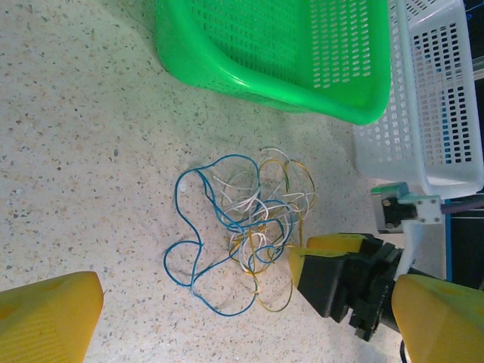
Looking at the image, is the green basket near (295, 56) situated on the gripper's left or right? Right
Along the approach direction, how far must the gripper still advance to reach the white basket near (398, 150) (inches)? Around 11.0 inches
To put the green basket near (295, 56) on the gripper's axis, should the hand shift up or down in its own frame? Up
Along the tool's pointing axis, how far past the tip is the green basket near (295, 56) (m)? Around 0.334 meters
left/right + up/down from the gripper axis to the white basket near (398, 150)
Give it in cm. Right: 19.0 centimeters, down: 6.0 centimeters
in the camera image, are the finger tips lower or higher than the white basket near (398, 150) Lower
